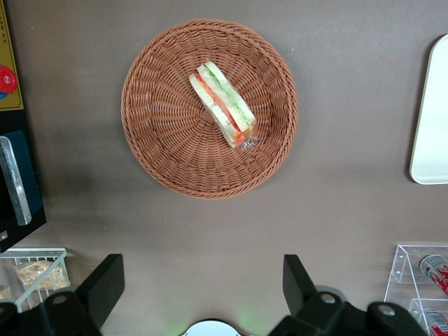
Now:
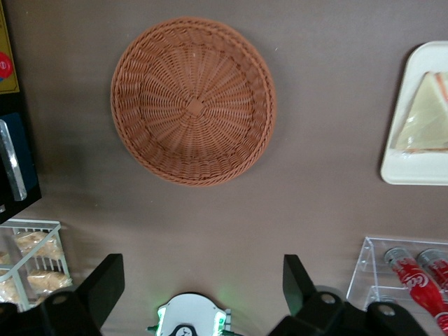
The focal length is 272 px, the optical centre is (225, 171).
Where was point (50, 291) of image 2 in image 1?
hidden
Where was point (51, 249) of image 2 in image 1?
[56, 279]
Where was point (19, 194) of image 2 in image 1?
[24, 218]
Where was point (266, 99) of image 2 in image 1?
[287, 100]
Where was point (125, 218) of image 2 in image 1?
[137, 240]
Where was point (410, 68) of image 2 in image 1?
[434, 60]
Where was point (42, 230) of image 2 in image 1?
[46, 259]
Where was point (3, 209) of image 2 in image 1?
[5, 236]
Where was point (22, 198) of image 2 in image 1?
[26, 222]
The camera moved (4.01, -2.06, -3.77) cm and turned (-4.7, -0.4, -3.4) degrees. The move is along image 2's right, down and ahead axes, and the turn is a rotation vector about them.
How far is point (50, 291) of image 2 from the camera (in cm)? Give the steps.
Match in image 1: hidden, so can't triangulate
Depth ≈ 70.0 cm
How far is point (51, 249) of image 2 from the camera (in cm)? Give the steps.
Match in image 1: (56, 279)
Lens distortion: small
With the camera's turn undone = (56, 279) rotated by (4.7, 0.4, 3.4) degrees = (58, 244)
Shift in x = 58 - 51 = 7 px, too small to triangulate
Depth ≈ 64.1 cm
